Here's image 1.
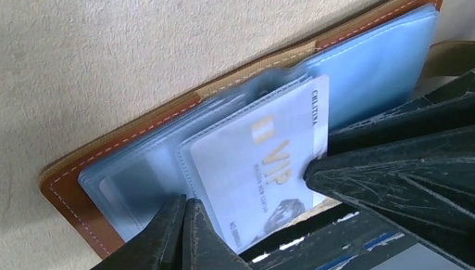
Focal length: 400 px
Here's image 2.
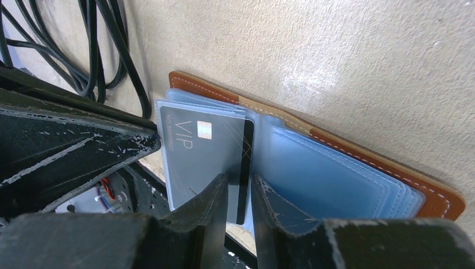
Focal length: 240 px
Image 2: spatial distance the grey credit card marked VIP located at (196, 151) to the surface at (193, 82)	4.2 cm.
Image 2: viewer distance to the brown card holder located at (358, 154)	10.1 cm.
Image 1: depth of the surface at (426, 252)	44.1 cm.
